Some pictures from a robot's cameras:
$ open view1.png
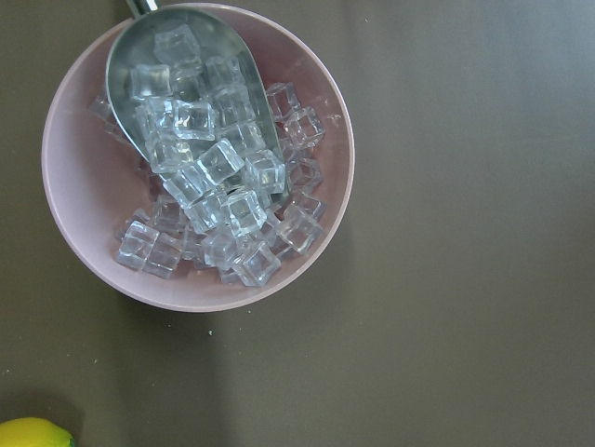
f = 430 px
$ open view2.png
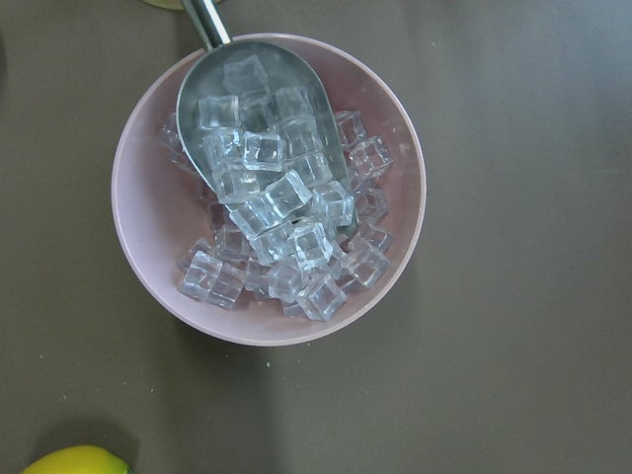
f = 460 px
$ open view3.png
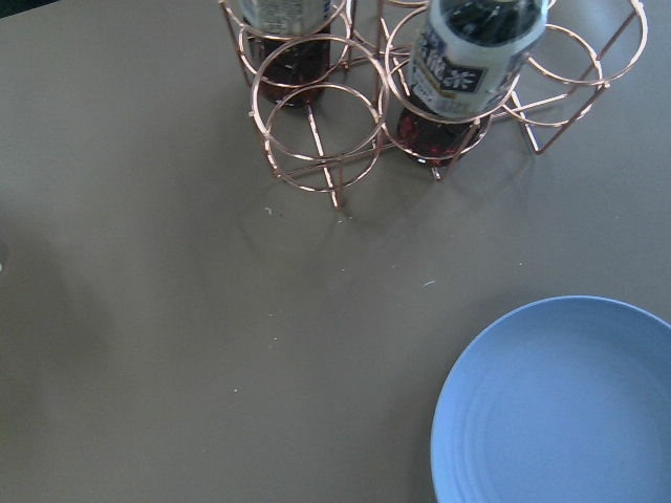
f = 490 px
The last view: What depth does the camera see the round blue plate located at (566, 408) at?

37.7cm

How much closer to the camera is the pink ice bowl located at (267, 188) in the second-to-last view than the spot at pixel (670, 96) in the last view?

13.5cm

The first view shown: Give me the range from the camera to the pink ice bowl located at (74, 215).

28.3cm

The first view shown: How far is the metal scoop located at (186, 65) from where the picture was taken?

28.4cm

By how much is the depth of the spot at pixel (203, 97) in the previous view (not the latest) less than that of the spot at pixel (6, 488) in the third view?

7.4cm

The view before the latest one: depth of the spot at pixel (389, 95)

28.8cm

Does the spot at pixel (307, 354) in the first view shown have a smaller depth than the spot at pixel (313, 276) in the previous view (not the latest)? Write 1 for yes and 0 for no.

0

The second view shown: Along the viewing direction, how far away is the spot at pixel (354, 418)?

37.5cm

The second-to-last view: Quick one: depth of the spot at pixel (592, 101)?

38.5cm

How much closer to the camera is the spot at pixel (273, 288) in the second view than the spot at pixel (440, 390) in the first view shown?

6.2cm

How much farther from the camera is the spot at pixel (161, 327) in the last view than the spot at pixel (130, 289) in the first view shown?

12.0cm

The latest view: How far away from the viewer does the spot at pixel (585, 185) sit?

41.5cm

